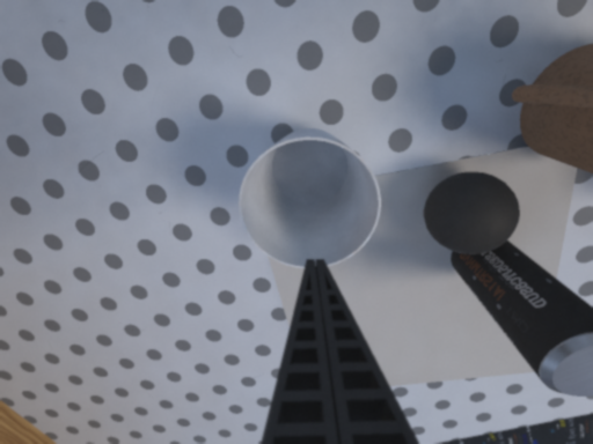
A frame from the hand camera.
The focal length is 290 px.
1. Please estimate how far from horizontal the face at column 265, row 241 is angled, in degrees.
86 degrees.
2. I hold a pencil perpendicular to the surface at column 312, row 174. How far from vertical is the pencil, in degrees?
0 degrees.
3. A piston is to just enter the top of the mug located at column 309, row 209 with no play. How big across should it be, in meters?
0.08 m.
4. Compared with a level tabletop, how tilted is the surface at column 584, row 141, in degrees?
89 degrees.
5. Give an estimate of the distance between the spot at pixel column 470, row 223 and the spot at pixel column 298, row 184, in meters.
0.14 m.
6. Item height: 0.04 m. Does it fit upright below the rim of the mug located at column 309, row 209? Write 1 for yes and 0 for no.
1
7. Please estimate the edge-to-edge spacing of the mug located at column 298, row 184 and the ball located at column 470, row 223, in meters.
0.06 m.
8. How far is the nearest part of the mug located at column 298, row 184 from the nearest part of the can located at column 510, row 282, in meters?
0.12 m.
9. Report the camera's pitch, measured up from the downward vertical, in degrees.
25 degrees.
